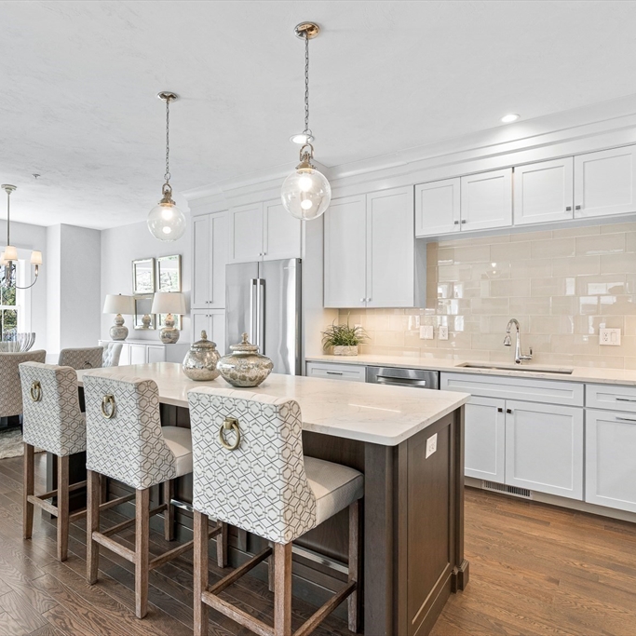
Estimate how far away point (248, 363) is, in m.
2.281
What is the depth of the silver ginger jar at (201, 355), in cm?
258.2
